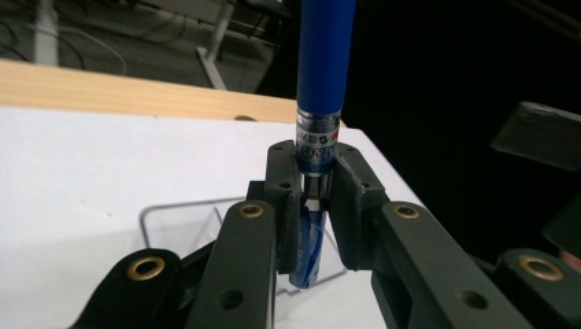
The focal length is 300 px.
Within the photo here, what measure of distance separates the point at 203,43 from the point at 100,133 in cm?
178.9

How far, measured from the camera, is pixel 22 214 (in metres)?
0.211

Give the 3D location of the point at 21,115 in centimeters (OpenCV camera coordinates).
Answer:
(-23.8, -4.3, 26.1)

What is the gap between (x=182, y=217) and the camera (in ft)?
0.890

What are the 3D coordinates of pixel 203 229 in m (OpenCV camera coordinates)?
(-0.080, 0.060, 0.274)

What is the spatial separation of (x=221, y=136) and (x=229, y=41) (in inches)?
74.93

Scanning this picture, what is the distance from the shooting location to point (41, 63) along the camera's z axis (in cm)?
111.0

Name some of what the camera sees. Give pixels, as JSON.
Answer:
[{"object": "clear organizer", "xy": [206, 220]}]

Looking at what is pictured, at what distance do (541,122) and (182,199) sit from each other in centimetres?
27.0

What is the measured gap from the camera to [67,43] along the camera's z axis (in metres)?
1.283

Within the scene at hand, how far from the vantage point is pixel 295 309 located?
26.7 centimetres

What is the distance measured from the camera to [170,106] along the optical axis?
15.46 inches

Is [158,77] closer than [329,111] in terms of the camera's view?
No

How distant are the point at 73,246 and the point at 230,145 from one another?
0.635ft

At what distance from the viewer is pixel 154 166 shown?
11.53 inches

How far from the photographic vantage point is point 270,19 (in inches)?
84.57

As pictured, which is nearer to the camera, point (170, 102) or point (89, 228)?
point (89, 228)

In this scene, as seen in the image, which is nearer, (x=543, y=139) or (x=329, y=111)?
(x=329, y=111)
